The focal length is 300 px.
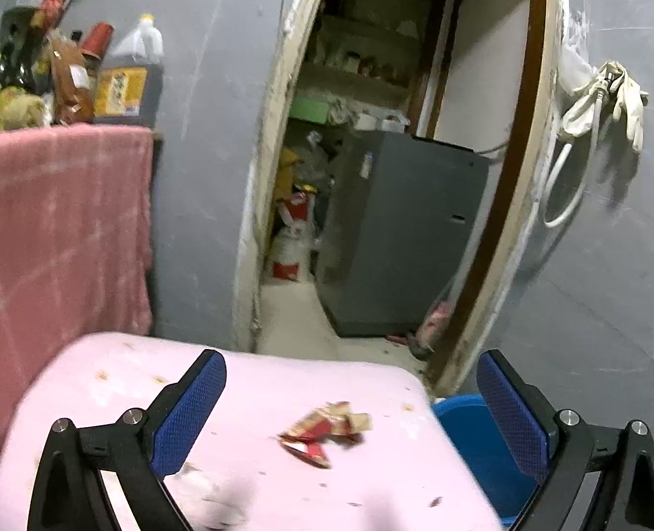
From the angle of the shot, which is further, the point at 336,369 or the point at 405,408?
the point at 336,369

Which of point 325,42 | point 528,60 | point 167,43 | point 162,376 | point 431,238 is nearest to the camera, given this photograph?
point 162,376

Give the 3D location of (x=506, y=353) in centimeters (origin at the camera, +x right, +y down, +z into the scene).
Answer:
(59.7, 29.8, 84.4)

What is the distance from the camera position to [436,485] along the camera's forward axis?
20.3cm

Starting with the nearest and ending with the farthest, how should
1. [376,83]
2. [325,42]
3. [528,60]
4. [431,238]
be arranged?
[528,60] < [431,238] < [325,42] < [376,83]

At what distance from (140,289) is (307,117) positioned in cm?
137.6

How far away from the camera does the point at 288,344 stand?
1158mm

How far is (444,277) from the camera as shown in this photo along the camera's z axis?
120.4 centimetres

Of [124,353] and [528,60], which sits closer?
[124,353]

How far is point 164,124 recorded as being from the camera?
1.656ft

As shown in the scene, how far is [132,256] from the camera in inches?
18.39

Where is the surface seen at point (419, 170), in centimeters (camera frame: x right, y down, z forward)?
(32.9, -34.2, 99.7)

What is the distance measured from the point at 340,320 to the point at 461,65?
154.0cm

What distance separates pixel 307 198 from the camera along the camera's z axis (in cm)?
156.9

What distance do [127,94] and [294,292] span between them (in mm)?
1257

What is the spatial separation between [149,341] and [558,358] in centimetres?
94.0

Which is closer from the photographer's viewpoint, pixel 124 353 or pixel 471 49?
pixel 124 353

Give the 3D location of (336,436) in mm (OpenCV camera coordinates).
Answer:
(7, 165, 257)

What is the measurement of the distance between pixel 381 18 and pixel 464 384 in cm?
213.9

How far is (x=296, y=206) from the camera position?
1.538 meters

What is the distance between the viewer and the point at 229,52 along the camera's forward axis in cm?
47.1

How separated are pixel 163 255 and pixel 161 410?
2.112 ft

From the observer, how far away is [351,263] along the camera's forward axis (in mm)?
1119
